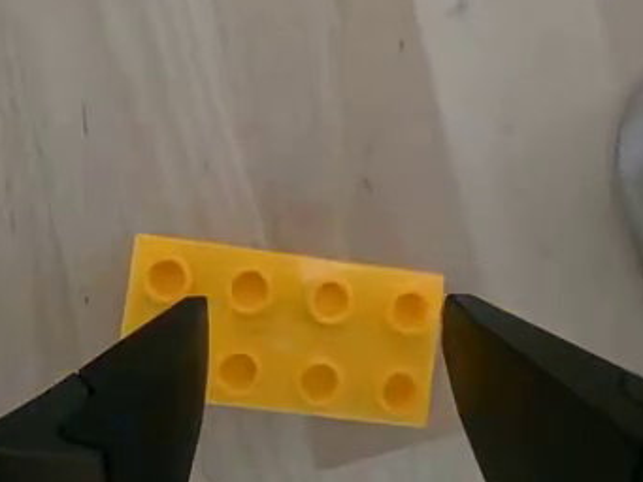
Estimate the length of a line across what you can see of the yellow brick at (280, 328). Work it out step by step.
Physical span ≈ 3.1 cm
Edge pixels: (270, 408), (291, 255)
Apparent span = √((291 − 270)² + (408 − 255)²) = 154 px
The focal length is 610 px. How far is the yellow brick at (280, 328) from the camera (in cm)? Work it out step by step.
Depth = focal length × physical span ÷ apparent span = 610 × 3.1 ÷ 154 = 12.3 cm
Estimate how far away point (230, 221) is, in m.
0.14
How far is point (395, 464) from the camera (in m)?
0.14
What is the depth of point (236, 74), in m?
0.15
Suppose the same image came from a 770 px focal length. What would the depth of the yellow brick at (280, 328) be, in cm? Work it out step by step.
Depth = focal length × physical span ÷ apparent span = 770 × 3.1 ÷ 154 = 15.5 cm
